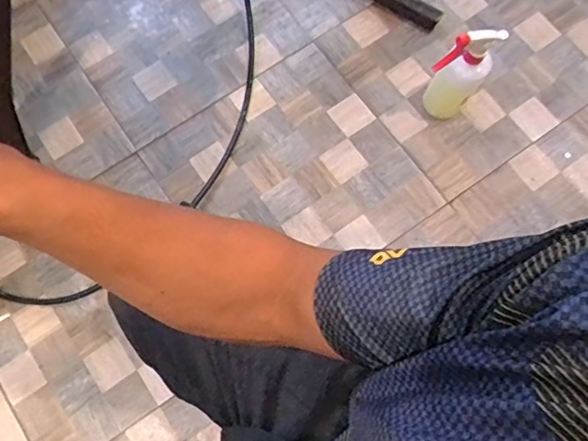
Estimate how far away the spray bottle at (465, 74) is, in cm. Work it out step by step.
Endpoints: (502, 30), (430, 117)
True size ~ 18.7 cm
Size in pixels = sqrt((502 - 430)**2 + (117 - 30)**2) = 113 px
Focal length ~ 540 px
Distance = focal length * true size / size in pixels = 540 * 18.7 / 113 = 89.4 cm
